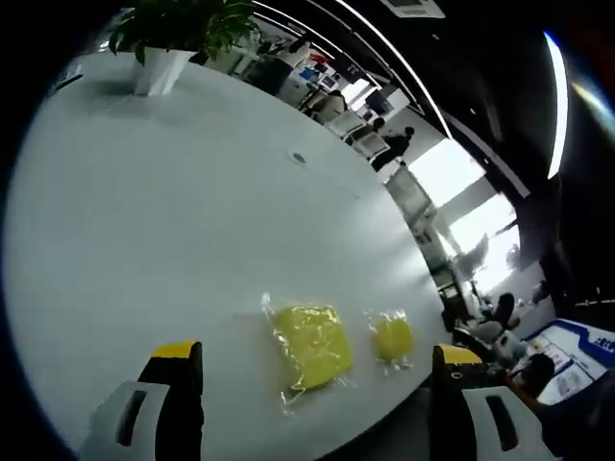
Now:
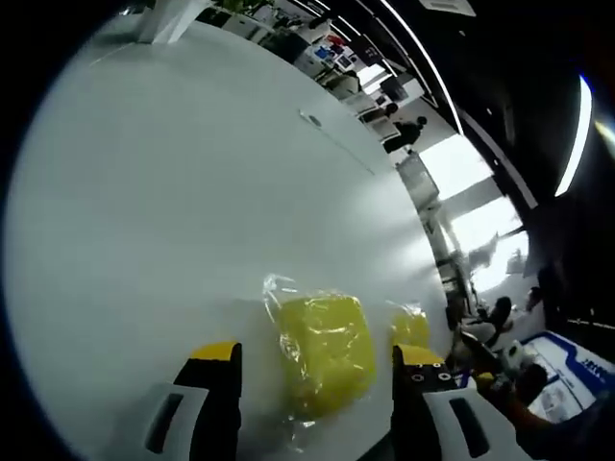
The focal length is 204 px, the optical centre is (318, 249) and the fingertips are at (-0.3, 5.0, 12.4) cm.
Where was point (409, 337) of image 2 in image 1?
[392, 338]
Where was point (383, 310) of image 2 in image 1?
[366, 317]
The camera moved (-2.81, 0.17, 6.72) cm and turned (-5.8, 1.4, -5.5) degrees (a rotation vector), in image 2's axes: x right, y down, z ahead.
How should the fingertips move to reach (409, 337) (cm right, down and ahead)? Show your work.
Match in image 1: (392, 338)
Lens distortion: too large to triangulate
Estimated depth ~ 24.4 cm
Right of the camera ~ 12.8 cm
Down from the camera ~ 12.2 cm
From the fingertips = (right, down, depth) - fingertips = (12.8, 12.2, 24.4) - (-0.3, 5.0, 12.4) = (13.1, 7.2, 12.0) cm
Is that point where the fingertips would close? no
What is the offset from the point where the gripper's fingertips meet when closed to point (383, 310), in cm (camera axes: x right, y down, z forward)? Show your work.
Match in image 1: (366, 317)
Lens distortion: small
Corrected for the turn = (366, 317) rotated by (5.8, -1.4, 5.5) degrees = (354, 298)
Disparity in x = 354 - 383 = -29 px
Pixels from centre = 354 - 318 = 36 px
Depth = (focal length * move right - pixels from centre * move ahead) / disparity = (204 * (-2.81) - 36 * 6.72) / (-29) = (-573.24 - 241.92) / (-29) = -815.16 / (-29) = 28.1 cm
Right of the camera ~ 9.7 cm
Down from the camera ~ 9.0 cm
From the fingertips = (right, down, depth) - fingertips = (9.7, 9.0, 28.1) - (-0.3, 5.0, 12.4) = (10.0, 4.0, 15.7) cm
Is that point where the fingertips would close? no
